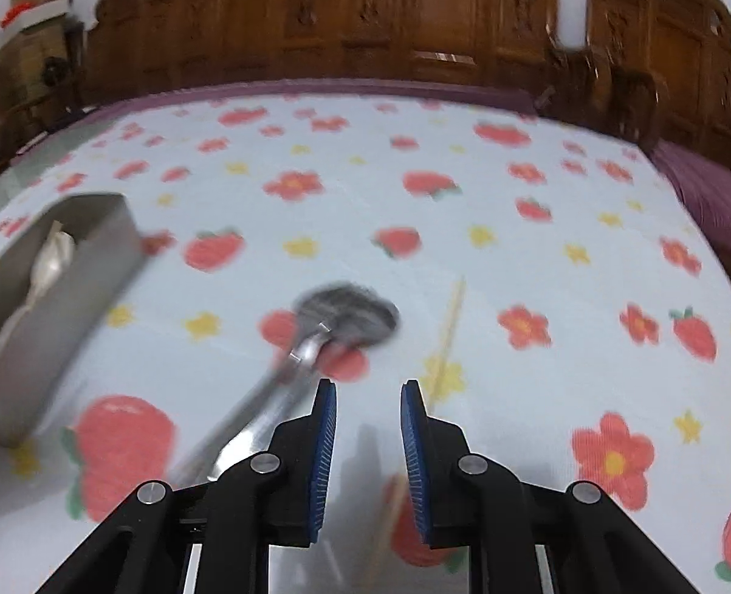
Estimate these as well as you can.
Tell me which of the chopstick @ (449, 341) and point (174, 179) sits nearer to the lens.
The chopstick @ (449, 341), it seems.
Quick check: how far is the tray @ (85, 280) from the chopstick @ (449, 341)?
Straight line: 9.5 in.
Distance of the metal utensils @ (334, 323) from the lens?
Around 7.8 in.
